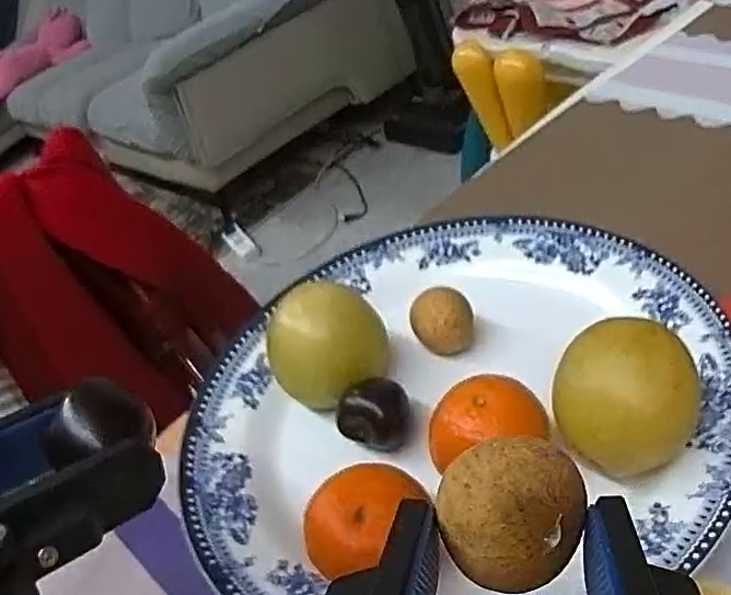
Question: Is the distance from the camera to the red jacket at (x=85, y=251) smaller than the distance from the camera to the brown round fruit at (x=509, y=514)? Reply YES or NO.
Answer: NO

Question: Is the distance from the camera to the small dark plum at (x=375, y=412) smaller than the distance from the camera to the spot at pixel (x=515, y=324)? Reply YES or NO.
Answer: YES

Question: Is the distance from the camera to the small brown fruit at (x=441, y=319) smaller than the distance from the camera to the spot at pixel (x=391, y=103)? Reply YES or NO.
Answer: YES

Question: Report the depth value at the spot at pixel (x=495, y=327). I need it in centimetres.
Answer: 27.8 centimetres

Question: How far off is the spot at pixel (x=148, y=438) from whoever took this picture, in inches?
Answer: 6.4 inches

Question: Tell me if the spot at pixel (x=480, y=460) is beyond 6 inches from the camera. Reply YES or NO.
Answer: NO

